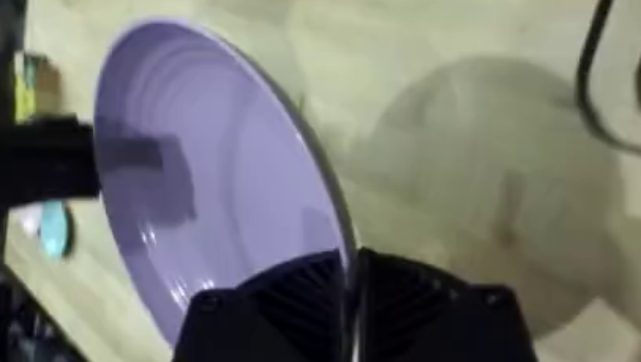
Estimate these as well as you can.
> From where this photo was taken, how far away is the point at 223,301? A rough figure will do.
16 centimeters
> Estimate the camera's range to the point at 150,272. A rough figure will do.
26 centimeters
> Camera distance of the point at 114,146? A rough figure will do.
25 centimeters
